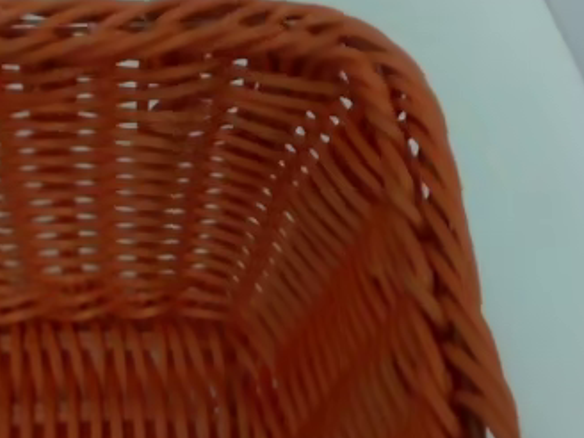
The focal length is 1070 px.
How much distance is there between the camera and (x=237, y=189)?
27.2 cm

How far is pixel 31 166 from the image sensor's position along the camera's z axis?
0.256 metres

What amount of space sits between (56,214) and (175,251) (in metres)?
0.035

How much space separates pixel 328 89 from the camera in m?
0.243

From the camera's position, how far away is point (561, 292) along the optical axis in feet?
1.151

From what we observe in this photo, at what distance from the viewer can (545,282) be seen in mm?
352

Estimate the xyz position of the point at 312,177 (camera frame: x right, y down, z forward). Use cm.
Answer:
(0.5, -1.0, 25.6)

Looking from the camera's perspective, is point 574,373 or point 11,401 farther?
point 574,373

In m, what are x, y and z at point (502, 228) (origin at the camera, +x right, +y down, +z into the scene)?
(0.070, 0.003, 0.362)

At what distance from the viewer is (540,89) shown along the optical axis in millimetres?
407

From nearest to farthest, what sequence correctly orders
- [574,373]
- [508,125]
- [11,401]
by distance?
[11,401] < [574,373] < [508,125]

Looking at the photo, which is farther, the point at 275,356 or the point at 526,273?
the point at 526,273

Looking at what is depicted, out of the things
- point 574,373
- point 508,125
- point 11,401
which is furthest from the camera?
point 508,125

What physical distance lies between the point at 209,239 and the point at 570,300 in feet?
0.424

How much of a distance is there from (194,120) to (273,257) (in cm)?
4.7

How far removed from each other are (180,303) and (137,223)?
0.111ft

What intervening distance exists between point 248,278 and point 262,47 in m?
0.076

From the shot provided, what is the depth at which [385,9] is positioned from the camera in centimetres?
41.6

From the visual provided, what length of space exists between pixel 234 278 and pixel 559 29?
201 mm

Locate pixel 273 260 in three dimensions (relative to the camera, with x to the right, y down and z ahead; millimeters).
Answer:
(-5, 11, 282)

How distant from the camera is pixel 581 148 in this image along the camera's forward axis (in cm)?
39.3

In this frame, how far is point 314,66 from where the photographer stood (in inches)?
9.53
